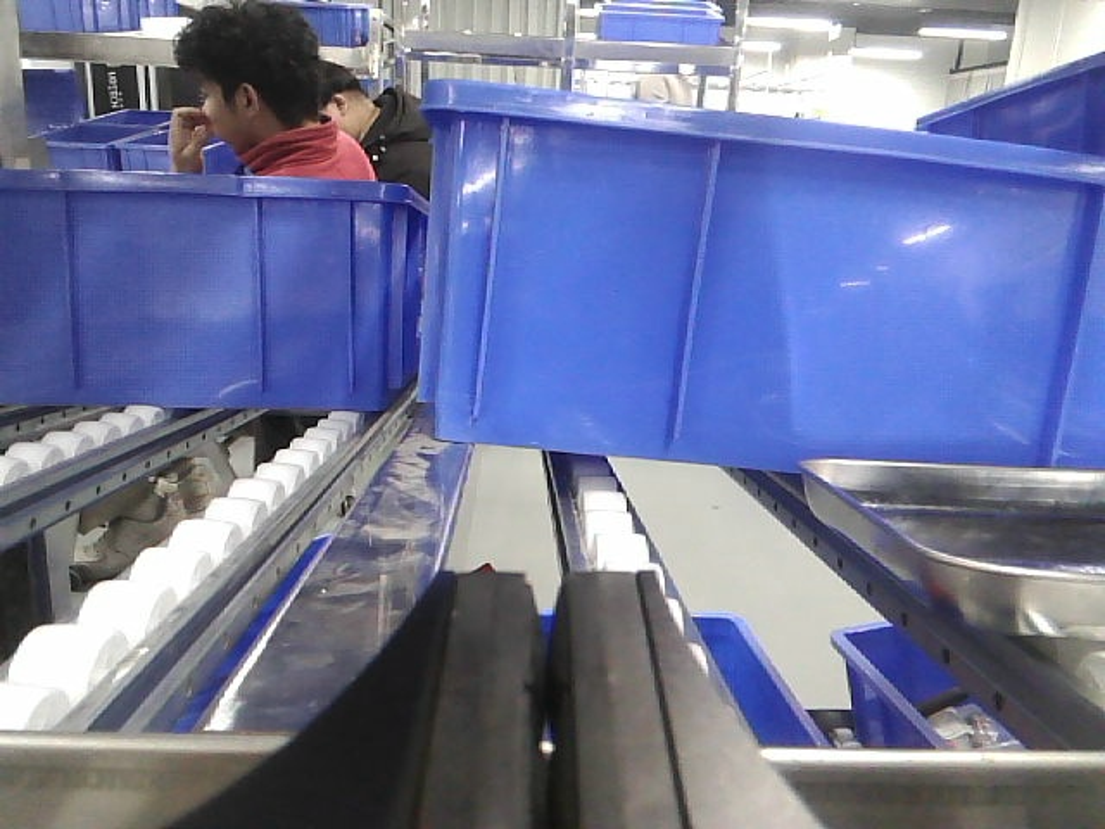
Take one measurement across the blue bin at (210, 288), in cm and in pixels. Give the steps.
Physical size ≈ 17.5 cm
Edge pixels: (208, 405), (213, 177)
Apparent size = sqrt((213 - 208)^2 + (405 - 177)^2) = 228 px
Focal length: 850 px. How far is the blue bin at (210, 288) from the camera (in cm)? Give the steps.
Depth = focal length * physical size / apparent size = 850 * 17.5 / 228 = 65.2 cm
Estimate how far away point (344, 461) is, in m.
0.595
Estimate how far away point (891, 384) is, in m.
0.441
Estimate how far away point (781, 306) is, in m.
0.426
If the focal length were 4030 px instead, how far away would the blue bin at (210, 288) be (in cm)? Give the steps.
Depth = focal length * physical size / apparent size = 4030 * 17.5 / 228 = 309.3 cm
